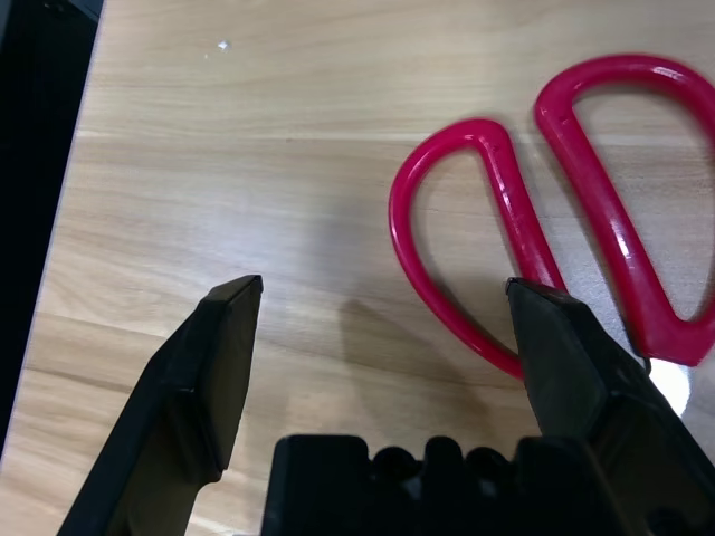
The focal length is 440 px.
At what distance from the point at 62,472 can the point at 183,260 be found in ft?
0.30

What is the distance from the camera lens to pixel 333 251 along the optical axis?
14.4cm

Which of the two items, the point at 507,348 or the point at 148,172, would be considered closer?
the point at 507,348

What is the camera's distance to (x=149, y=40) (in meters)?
0.19

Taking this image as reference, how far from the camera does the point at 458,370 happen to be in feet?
0.41

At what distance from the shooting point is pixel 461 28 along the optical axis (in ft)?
0.46

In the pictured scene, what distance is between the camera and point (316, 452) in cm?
6.2

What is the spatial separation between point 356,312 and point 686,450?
0.09 meters

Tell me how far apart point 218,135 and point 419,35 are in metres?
0.08

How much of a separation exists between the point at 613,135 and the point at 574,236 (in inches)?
1.19

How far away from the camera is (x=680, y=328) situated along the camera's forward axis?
108mm

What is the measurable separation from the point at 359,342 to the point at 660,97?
0.11 meters

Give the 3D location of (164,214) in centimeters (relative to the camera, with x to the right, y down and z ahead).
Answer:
(-7.4, -2.1, 16.9)

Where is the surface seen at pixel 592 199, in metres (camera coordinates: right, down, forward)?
(0.063, -0.019, 0.117)

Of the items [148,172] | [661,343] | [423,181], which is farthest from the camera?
[148,172]

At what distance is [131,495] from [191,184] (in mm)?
126

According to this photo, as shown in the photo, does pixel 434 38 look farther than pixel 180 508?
Yes

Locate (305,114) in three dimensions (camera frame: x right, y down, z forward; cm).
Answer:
(-1.8, -5.5, 15.6)

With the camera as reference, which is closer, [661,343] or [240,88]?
[661,343]

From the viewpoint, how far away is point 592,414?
0.08 metres

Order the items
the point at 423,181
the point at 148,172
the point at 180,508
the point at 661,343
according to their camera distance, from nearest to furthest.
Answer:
the point at 180,508, the point at 661,343, the point at 423,181, the point at 148,172

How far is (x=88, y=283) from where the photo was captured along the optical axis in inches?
6.95

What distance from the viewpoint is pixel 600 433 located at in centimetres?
7.7
